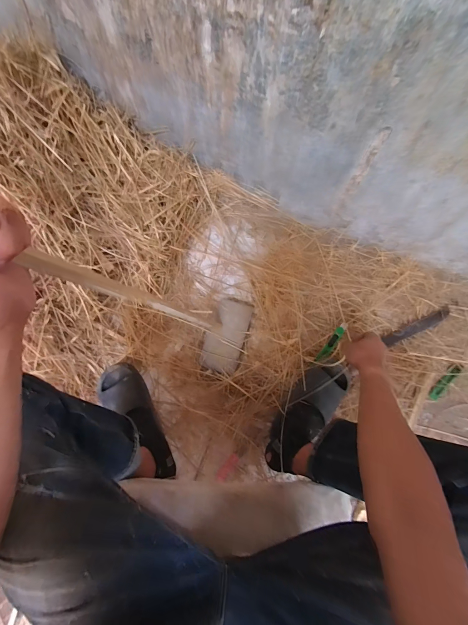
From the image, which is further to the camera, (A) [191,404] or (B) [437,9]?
(A) [191,404]

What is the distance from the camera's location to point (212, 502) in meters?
0.535

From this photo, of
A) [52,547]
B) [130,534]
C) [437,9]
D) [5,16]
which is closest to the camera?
[52,547]

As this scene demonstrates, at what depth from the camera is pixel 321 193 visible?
2.771ft

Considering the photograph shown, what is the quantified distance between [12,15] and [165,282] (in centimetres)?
74.3

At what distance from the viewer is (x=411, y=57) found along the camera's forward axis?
0.509 m

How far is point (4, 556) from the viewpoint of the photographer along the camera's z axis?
31.8cm

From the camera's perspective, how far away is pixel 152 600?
0.380 m

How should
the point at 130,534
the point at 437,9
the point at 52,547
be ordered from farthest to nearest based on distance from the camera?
the point at 437,9 → the point at 130,534 → the point at 52,547

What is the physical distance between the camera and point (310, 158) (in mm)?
752

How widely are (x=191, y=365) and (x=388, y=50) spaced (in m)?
0.792

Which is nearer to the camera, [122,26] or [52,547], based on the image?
[52,547]

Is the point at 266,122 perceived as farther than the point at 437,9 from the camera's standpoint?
Yes

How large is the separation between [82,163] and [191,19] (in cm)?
41.5

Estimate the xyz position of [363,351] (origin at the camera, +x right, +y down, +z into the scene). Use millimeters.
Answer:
(258, 78, 574)

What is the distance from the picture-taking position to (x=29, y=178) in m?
0.637

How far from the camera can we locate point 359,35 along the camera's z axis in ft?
1.678

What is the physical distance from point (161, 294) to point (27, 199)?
1.299 ft

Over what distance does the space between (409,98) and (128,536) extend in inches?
35.02

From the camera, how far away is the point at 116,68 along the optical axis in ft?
2.423

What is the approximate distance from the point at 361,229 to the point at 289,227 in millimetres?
227

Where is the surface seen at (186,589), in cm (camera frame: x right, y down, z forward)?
(-6.5, 38.1, 39.6)

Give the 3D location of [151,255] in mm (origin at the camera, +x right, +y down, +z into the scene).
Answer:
(-245, -170, 859)
